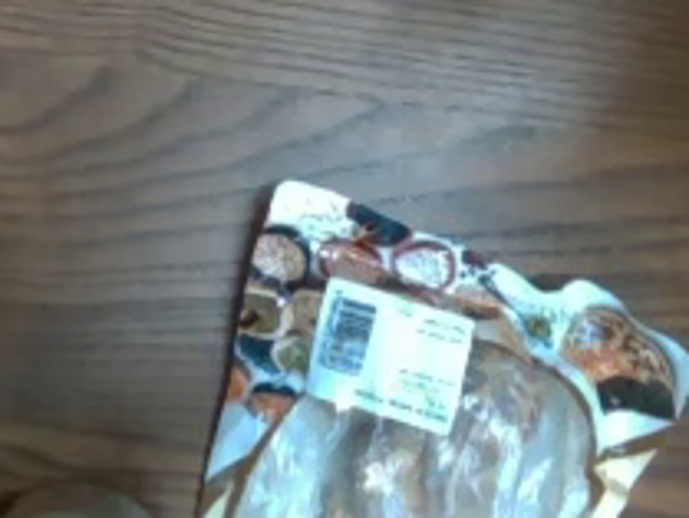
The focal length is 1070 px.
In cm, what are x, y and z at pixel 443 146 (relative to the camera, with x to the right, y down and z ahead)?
(3.4, -3.8, 37.6)

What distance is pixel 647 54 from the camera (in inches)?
15.24

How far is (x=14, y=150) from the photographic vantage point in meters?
0.355

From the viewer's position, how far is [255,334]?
354 millimetres

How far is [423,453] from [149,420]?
0.093 meters

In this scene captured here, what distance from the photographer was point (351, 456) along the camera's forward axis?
13.76 inches

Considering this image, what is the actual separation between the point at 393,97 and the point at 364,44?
0.067 feet

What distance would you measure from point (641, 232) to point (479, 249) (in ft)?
0.192

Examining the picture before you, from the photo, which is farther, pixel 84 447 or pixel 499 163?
pixel 499 163

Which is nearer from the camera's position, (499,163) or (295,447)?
(295,447)

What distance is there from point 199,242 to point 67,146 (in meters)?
0.054

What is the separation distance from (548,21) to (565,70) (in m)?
0.018

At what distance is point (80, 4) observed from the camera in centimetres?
35.9

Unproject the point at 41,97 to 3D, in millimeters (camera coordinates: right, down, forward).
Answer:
(-101, -53, 357)

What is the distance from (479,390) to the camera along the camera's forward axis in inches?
13.53

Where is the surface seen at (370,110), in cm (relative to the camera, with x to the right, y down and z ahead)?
(0.8, -5.0, 37.2)

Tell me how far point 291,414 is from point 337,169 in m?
0.085

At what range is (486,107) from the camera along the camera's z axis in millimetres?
378

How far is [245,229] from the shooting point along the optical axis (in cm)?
36.5

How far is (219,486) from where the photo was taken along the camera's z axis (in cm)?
36.0
